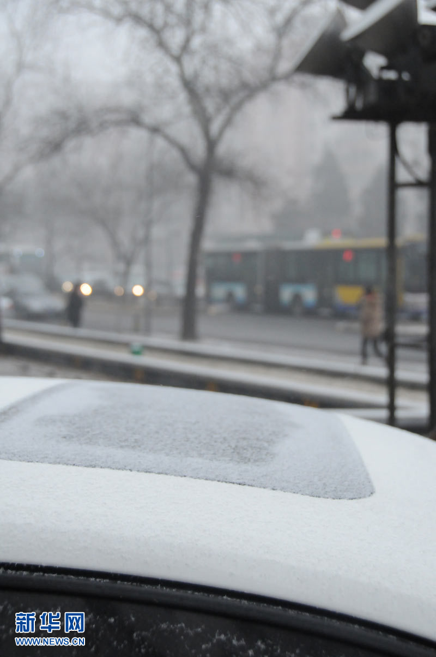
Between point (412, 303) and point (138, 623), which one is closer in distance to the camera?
point (138, 623)

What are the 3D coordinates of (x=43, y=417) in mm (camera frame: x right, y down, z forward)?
(-443, 225, 2131)

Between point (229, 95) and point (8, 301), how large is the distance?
20667 millimetres

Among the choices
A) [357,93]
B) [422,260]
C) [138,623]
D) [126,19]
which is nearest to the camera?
[138,623]

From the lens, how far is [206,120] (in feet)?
66.1

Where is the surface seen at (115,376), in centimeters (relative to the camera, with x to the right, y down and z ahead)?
(-164, 77, 1349)

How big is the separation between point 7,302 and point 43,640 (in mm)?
36758

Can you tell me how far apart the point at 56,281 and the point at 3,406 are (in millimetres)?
59197

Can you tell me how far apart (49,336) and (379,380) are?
12855 mm

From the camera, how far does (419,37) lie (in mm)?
5523

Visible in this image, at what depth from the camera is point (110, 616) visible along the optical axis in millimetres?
1392

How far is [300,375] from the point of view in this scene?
13586 millimetres

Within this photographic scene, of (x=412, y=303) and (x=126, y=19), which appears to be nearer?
(x=126, y=19)

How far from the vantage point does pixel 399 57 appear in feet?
19.0

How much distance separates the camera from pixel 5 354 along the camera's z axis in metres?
17.7

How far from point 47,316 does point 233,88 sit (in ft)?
63.8

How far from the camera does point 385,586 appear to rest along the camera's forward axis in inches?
54.8

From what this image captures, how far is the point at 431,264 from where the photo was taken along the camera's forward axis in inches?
252

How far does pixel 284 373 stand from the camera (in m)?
13.8

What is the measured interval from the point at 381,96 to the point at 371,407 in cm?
361

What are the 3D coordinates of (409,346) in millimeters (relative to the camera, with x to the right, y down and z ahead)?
(1477, 141, 6480)

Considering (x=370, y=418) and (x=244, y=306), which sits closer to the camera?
(x=370, y=418)

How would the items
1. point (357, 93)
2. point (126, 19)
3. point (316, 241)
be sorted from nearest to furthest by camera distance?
point (357, 93)
point (126, 19)
point (316, 241)
